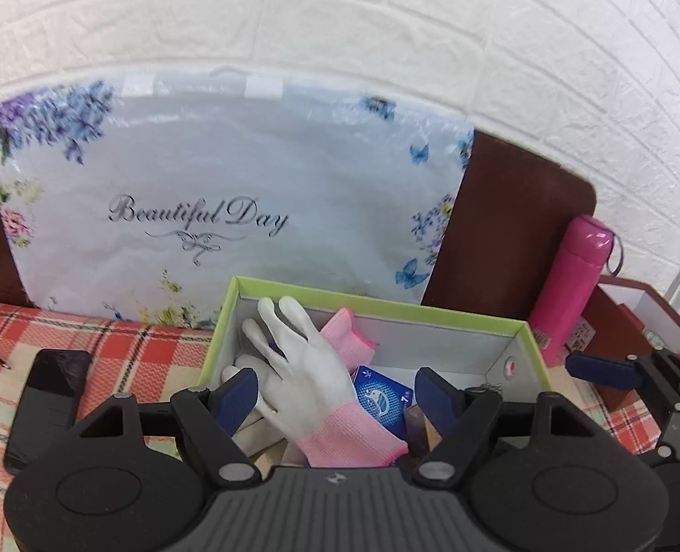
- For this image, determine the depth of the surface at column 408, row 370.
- The picture puts the surface at column 408, row 370 at a depth of 33.4 cm.
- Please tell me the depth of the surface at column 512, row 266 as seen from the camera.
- From the viewpoint of this photo, the surface at column 512, row 266 is 36.5 cm away.
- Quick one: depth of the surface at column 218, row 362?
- The distance from the camera to the surface at column 218, row 362 is 21.4 cm.
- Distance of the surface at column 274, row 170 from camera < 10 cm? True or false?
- False
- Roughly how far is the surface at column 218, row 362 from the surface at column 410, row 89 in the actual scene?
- The Euclidean distance from the surface at column 218, row 362 to the surface at column 410, row 89 measures 27.2 cm.
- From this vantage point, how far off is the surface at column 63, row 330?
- In camera coordinates, the surface at column 63, row 330 has a depth of 28.4 cm.
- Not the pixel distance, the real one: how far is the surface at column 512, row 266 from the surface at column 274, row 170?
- Straight-line distance, the surface at column 512, row 266 to the surface at column 274, row 170: 28.5 cm.
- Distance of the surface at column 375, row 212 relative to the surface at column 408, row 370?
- The real-world distance between the surface at column 408, row 370 and the surface at column 375, row 212 is approximately 16.2 cm.
